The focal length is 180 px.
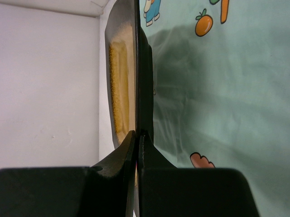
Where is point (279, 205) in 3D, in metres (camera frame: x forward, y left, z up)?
(0.109, -0.082, -0.059)

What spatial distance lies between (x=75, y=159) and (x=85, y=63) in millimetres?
412

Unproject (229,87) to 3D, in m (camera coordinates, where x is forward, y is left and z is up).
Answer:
(0.140, -0.066, 0.017)

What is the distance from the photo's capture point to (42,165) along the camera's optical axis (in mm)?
728

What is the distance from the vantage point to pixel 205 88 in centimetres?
16.5

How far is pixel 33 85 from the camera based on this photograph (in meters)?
0.651

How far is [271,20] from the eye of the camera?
4.31 inches

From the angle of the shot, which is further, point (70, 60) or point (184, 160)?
point (70, 60)

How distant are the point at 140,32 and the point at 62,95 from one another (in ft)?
2.147

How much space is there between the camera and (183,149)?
20.2 centimetres

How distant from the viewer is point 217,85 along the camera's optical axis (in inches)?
5.98

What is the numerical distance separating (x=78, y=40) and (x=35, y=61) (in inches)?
6.73

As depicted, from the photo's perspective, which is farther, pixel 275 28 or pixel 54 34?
pixel 54 34

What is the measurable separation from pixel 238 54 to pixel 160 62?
0.410ft

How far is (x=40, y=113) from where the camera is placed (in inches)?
26.86

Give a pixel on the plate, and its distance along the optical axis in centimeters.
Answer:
(120, 81), 26.4 centimeters

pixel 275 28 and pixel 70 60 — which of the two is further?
pixel 70 60

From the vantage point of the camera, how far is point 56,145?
0.730 metres
